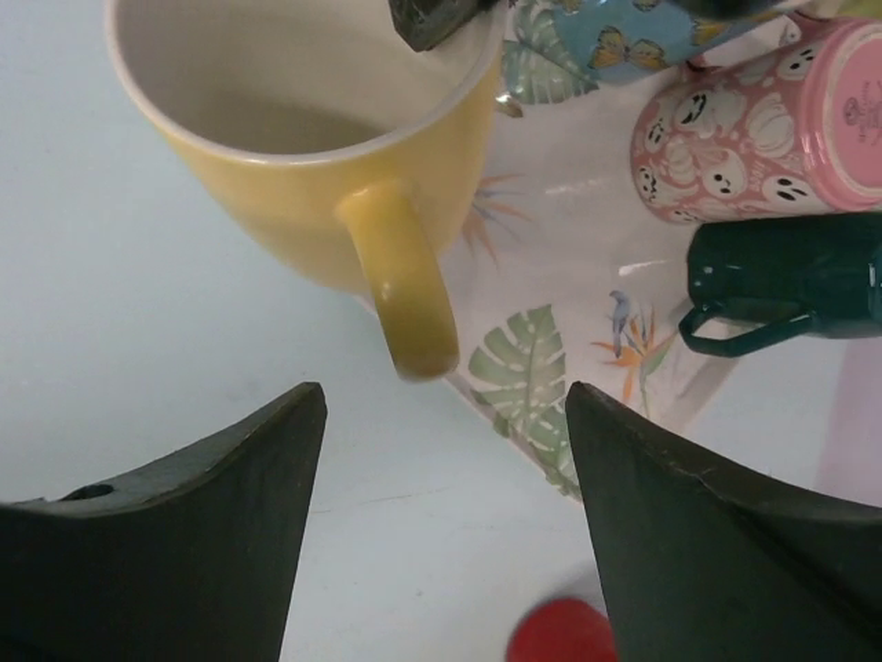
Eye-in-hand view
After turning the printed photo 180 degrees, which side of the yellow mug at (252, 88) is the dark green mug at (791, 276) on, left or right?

Left

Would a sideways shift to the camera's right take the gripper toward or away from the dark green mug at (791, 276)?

Toward

